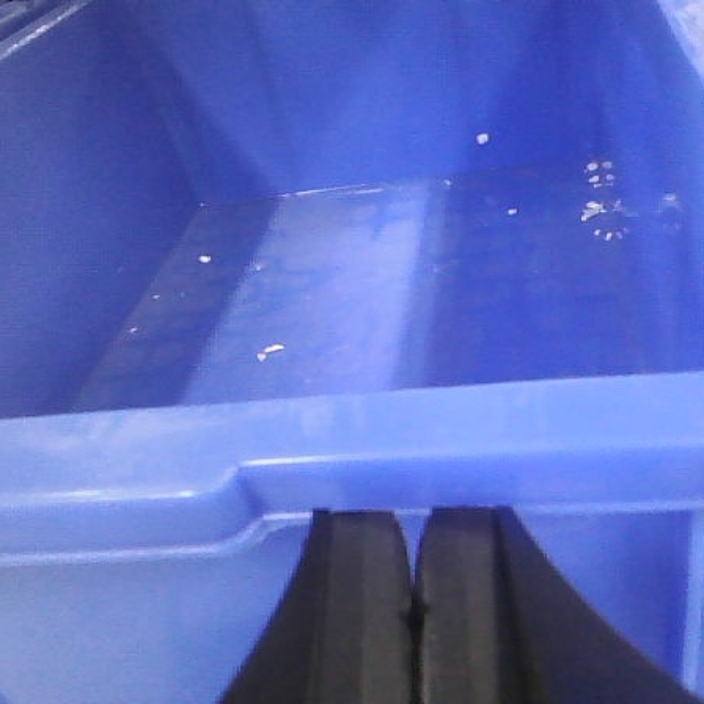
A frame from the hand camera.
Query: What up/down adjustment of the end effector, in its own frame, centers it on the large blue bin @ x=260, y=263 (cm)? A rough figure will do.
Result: down by 6 cm
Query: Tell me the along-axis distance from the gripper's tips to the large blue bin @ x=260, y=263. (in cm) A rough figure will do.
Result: approx. 42 cm
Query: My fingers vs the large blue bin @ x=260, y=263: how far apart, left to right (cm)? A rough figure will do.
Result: left by 10 cm
